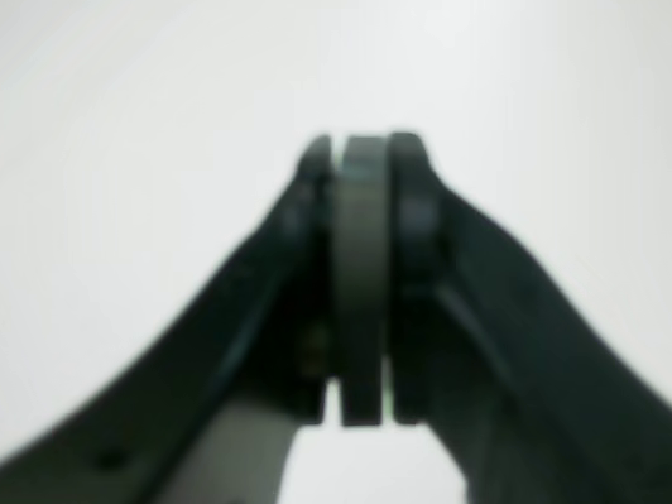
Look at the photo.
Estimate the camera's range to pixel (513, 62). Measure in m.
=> 0.403 meters
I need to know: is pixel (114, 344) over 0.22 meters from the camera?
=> yep
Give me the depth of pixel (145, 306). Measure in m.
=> 0.326 meters
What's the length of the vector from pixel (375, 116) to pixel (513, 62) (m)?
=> 0.093 meters
